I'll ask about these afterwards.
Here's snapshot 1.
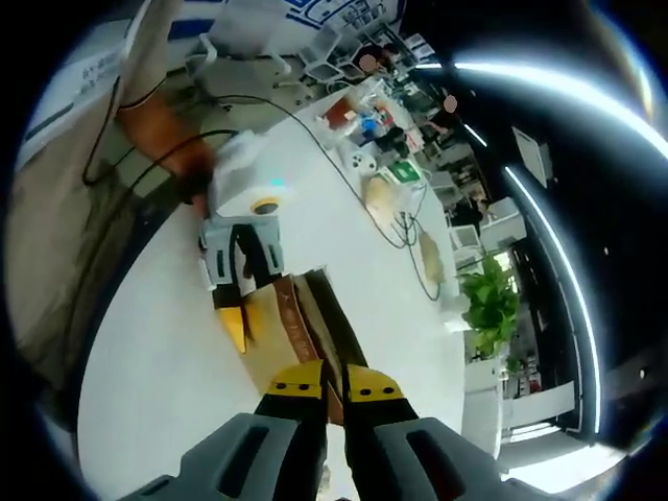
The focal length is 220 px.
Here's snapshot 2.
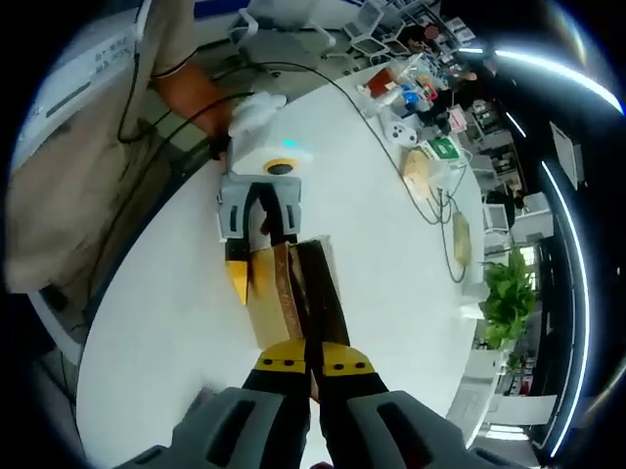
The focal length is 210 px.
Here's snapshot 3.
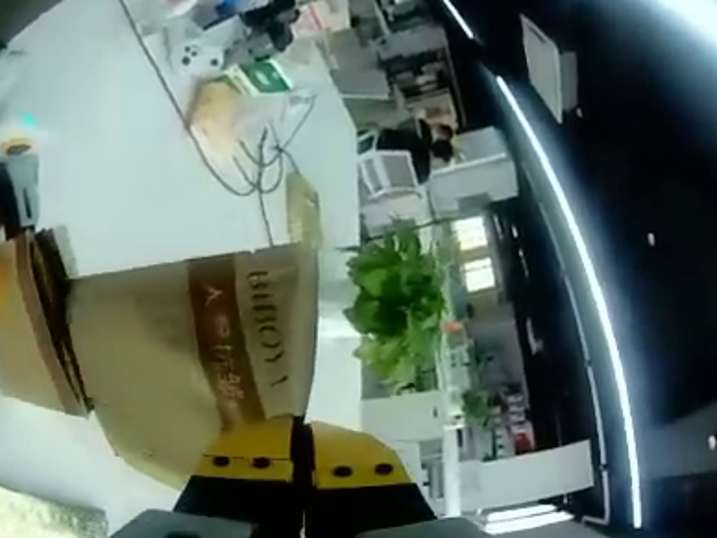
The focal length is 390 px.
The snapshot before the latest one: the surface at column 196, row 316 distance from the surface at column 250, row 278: 0.092 meters
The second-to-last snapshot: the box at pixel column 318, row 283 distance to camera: 0.117 meters
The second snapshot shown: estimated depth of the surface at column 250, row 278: 0.205 meters
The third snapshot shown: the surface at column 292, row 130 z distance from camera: 1.031 meters
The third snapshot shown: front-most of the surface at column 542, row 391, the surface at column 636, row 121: the surface at column 636, row 121
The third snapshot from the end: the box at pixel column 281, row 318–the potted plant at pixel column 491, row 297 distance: 0.693 meters
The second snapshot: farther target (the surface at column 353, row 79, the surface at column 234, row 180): the surface at column 353, row 79
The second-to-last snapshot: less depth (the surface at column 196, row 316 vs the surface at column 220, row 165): the surface at column 196, row 316
